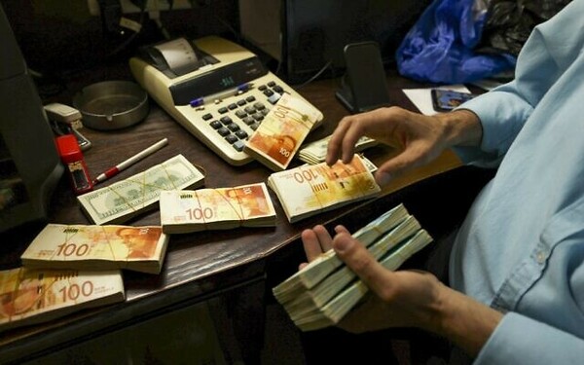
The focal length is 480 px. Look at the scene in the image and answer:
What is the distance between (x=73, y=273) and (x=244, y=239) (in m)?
0.24

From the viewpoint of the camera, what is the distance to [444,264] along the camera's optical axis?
0.92m

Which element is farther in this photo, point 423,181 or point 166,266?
point 423,181

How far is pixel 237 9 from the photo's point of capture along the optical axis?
126 cm

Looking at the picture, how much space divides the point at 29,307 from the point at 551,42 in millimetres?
874

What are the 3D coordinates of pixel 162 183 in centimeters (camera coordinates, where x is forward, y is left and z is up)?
(79, 22, 0)

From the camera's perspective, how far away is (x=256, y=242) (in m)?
0.72

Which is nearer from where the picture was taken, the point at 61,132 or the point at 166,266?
the point at 166,266

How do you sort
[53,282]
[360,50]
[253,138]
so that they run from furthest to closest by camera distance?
[360,50]
[253,138]
[53,282]

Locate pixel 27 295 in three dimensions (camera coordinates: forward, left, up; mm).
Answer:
(606, 337, -144)

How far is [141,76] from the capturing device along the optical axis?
1038 millimetres

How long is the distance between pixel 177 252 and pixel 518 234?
50cm

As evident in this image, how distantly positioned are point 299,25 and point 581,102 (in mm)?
611

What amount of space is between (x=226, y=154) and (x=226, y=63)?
28 centimetres

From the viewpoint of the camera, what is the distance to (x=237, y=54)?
1.07 meters

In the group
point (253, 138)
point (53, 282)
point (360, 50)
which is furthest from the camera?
point (360, 50)

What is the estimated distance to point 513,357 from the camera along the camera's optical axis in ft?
1.93

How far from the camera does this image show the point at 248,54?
3.49ft

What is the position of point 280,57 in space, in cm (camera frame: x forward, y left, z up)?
(113, 3, 30)

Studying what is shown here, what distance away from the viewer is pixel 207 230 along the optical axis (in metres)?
0.73

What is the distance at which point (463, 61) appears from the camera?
45.8 inches

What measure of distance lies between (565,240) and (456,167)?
0.97ft

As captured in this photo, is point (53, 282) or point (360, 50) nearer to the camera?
point (53, 282)
